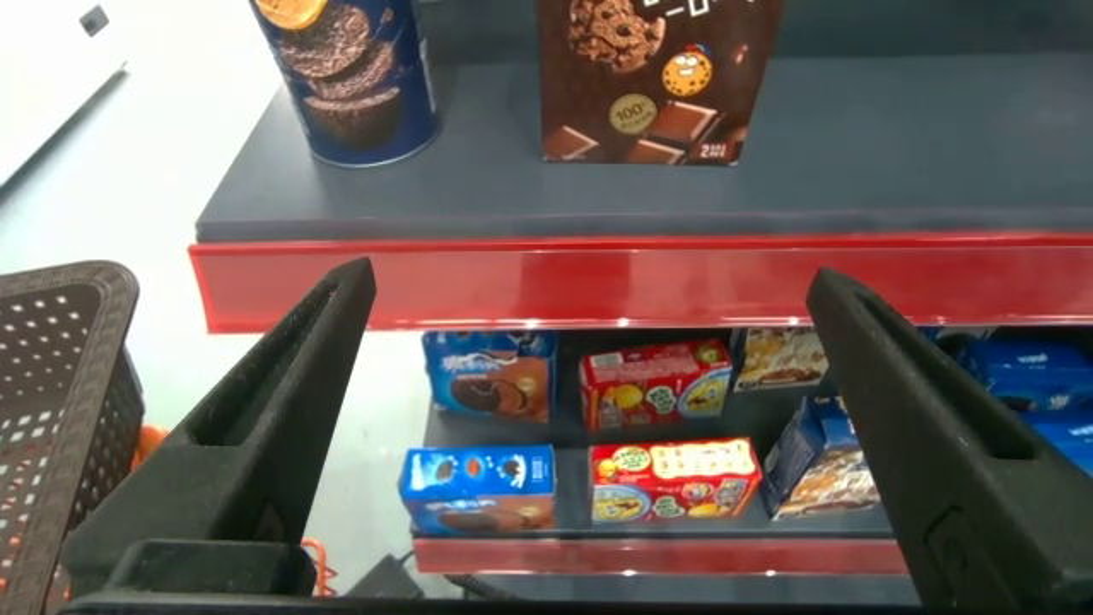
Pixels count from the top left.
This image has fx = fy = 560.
To carry something from the red shelf-edge rail at (996,279) over to the blue chip can at (347,43), which direction in the camera image does the arm travel, left or right?
=> left
To slide the blue chip can at (347,43) horizontally in the image until it touches the red shelf-edge rail at (996,279), which way does the blue chip can at (347,43) move, right or left?
=> right
